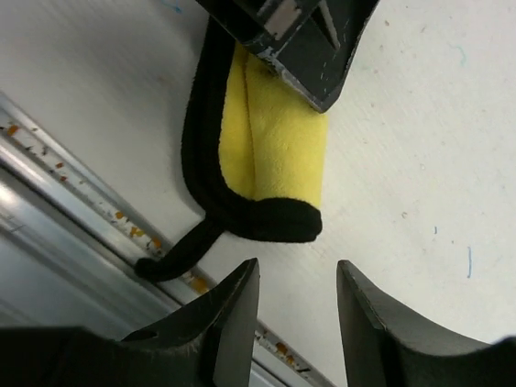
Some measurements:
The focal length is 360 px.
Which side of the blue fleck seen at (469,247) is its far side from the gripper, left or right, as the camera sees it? right
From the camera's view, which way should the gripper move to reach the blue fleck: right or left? right
